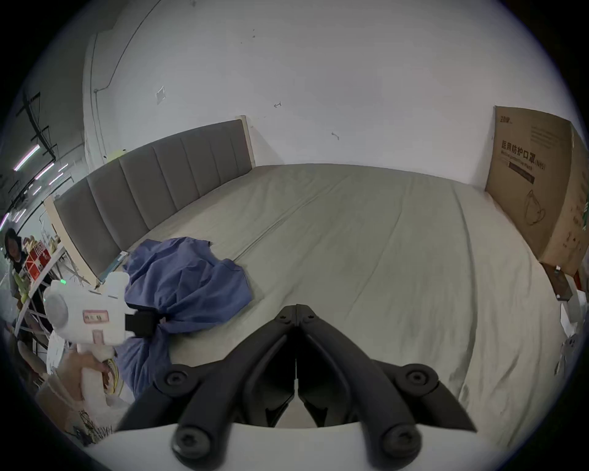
please estimate depth for the spot at pixel x=286, y=235
In centimeters, please.
41.9 centimetres
Depth-wise, the spot at pixel x=260, y=232 or the spot at pixel x=404, y=313: which comes first?
the spot at pixel x=404, y=313
What's the depth of the spot at pixel x=331, y=307 in this frame (centimeters)?
25.3 centimetres
From where the camera sits, does the spot at pixel x=357, y=158 lie nearer than the spot at pixel x=190, y=177? True or false?
false
